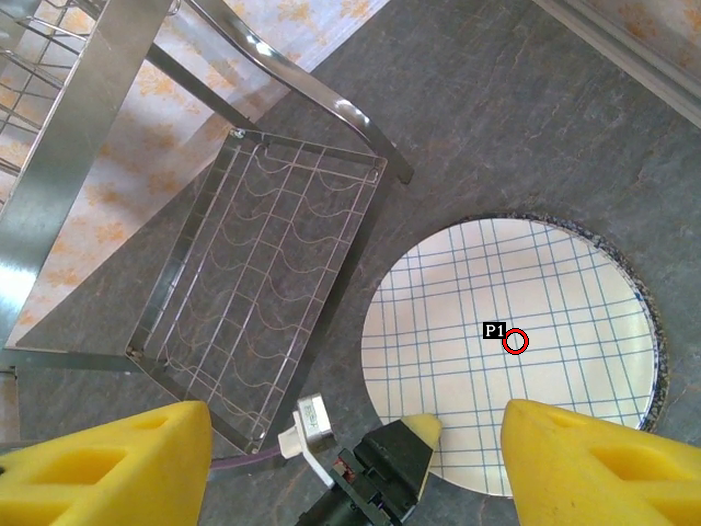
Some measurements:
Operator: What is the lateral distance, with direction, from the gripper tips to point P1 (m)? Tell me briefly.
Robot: The lateral move that lines the hand up with point P1 is 0.156 meters right.
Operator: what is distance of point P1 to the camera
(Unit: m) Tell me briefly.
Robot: The z-distance from the camera to point P1 is 0.417 meters.
